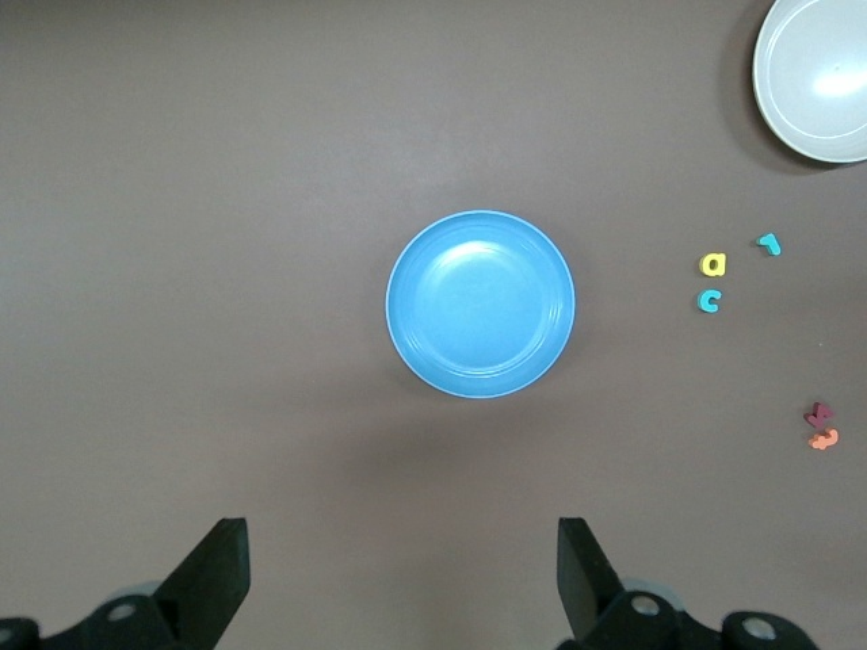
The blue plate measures 19.8 cm across.
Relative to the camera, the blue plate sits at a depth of 56.5 cm.
